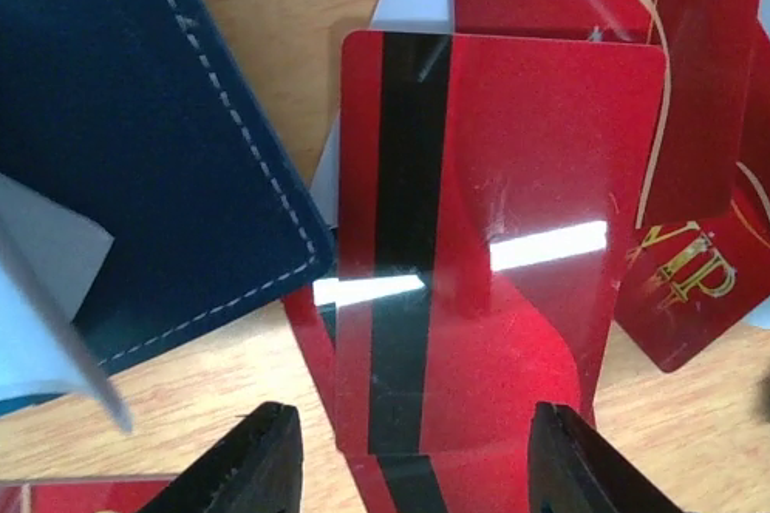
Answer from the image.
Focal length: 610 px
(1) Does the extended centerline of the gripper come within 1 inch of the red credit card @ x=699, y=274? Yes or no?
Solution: No
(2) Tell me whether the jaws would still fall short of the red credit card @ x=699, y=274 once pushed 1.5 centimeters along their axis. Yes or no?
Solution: Yes
